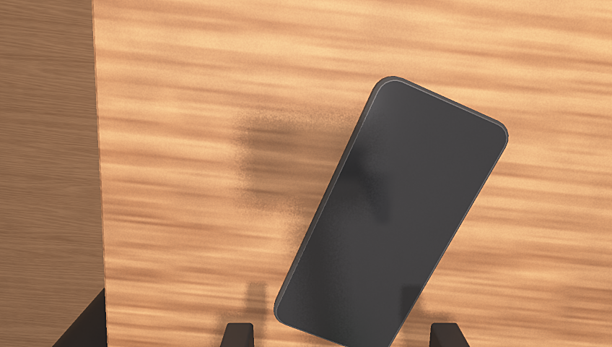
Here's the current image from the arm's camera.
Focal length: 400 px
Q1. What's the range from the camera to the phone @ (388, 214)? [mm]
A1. Looks like 212 millimetres.

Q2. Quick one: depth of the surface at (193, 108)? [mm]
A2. 206 millimetres from the camera.

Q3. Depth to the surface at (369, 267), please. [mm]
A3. That's 221 millimetres.

